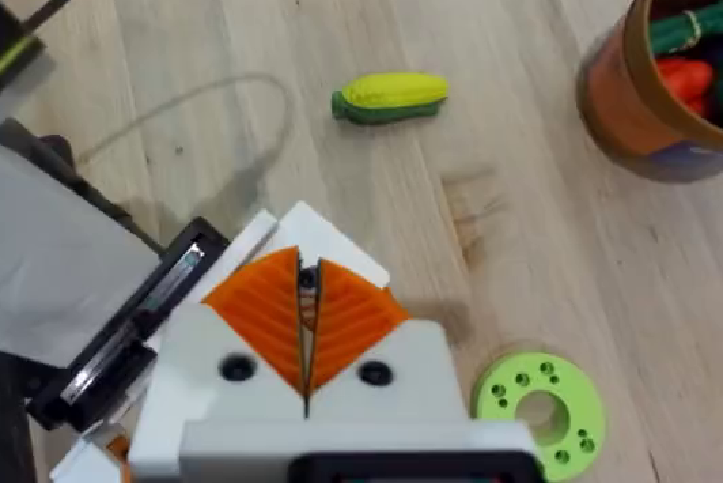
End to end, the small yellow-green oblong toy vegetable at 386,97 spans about 89 millimeters.
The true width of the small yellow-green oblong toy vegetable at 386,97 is 37 millimeters.
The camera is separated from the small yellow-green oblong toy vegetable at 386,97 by 379 millimeters.
